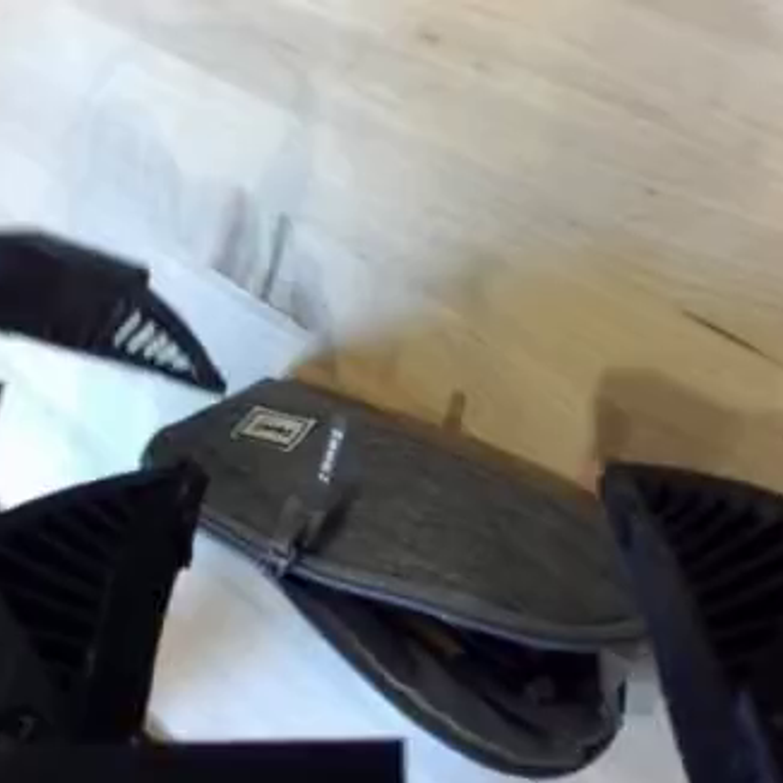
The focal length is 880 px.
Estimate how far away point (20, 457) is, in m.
0.601
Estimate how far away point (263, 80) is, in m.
0.437
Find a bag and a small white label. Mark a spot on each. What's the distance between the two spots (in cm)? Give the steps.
Bag: at (435, 551), depth ≈ 31.6 cm
Small white label: at (275, 428), depth ≈ 40.0 cm
Difference in the image plane ≈ 8.2 cm
Depth difference = 40.0 - 31.6 = 8.4 cm
Total distance = √(difference in the image plane² + depth difference²) = √(8.2² + 8.4²) = 11.7 cm
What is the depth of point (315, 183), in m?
0.425
